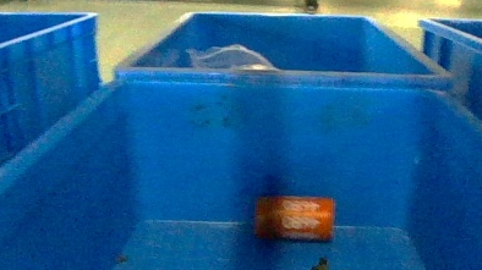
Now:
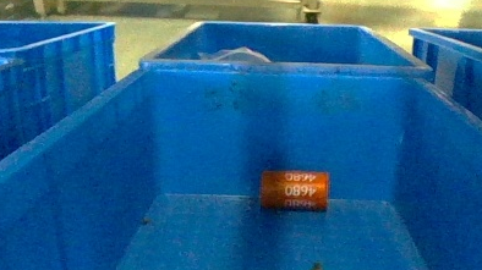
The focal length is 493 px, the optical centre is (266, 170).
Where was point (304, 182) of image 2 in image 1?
[304, 212]
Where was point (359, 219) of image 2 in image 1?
[367, 252]
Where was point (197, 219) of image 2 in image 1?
[182, 254]
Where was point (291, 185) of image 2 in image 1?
[291, 215]
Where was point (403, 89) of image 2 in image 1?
[419, 103]
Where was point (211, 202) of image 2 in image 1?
[198, 231]
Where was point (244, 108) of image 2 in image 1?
[235, 124]
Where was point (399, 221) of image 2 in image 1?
[414, 255]
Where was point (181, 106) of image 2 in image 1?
[163, 123]
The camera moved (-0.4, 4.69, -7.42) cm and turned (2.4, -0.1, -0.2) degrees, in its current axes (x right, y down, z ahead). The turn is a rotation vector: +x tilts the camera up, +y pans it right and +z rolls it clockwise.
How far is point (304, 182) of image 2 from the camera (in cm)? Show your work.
Match in image 1: (304, 212)
Lens distortion: small
Corrected for the turn = (304, 212) rotated by (-2.4, 0.1, 0.2) degrees = (305, 233)
Shift in y = 233 - 182 = 51 px
Pixels from centre = 233 - 170 = 63 px
Depth = (focal length * move down - pixels from centre * move ahead) / shift = (493 * 4.69 - 63 * (-7.42)) / 51 = (2312.17 - (-467.46)) / 51 = 2779.63 / 51 = 54.5 cm
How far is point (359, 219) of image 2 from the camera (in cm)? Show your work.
Match in image 1: (367, 252)
Lens distortion: small
Corrected for the turn = (367, 252) rotated by (-2.4, 0.1, 0.2) degrees = (368, 274)
Shift in y = 274 - 219 = 55 px
Pixels from centre = 274 - 170 = 104 px
Depth = (focal length * move down - pixels from centre * move ahead) / shift = (493 * 4.69 - 104 * (-7.42)) / 55 = (2312.17 - (-771.68)) / 55 = 3083.85 / 55 = 56.1 cm
